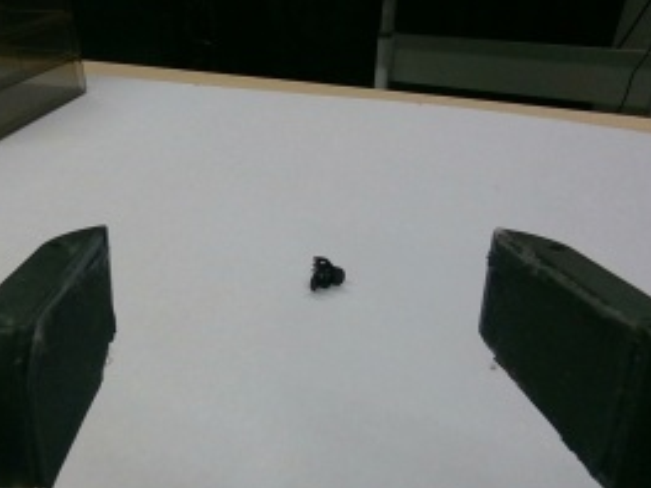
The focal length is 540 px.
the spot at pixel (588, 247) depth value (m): 0.28
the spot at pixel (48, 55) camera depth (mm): 401
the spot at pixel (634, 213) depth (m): 0.31
